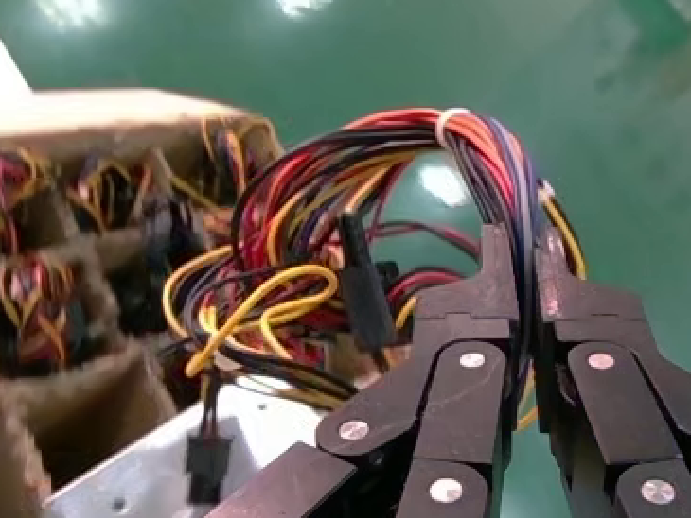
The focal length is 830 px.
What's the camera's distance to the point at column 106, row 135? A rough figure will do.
It's roughly 63 centimetres from the lens.
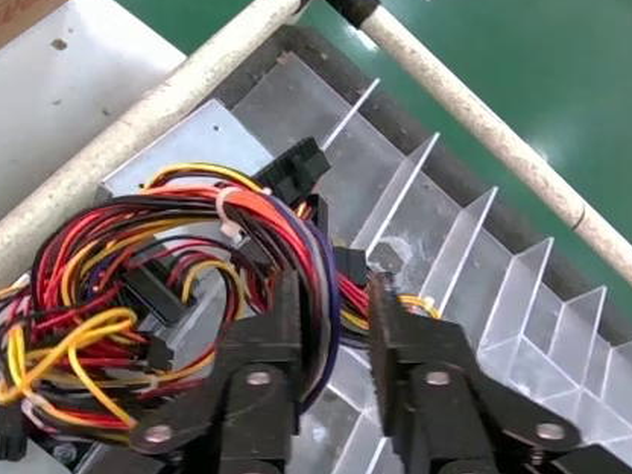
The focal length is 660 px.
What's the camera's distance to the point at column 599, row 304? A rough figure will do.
It's roughly 66 centimetres from the lens.
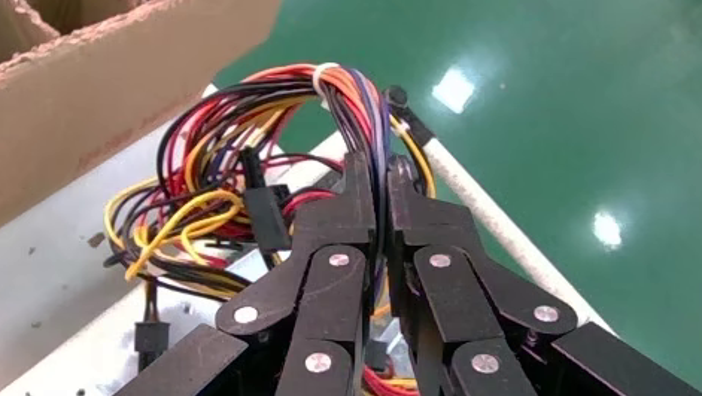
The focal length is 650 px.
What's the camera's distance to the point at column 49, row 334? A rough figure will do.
It's roughly 61 centimetres from the lens.
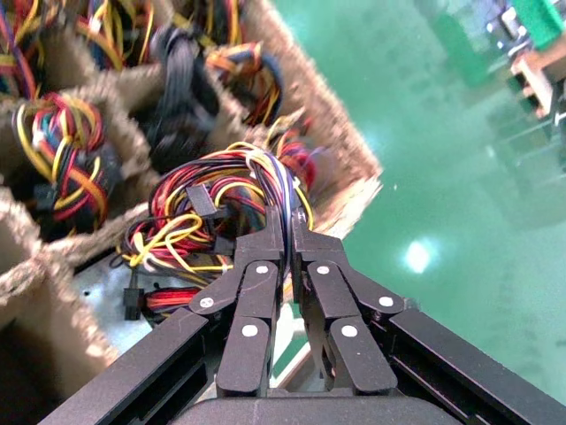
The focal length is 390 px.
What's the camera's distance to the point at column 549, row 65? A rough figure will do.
It's roughly 545 centimetres from the lens.
